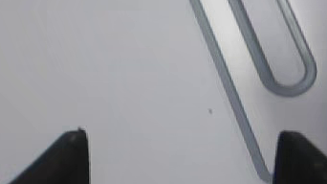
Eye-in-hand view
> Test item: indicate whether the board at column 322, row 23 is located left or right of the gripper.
right
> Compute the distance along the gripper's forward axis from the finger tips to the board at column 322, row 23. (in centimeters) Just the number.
21.8
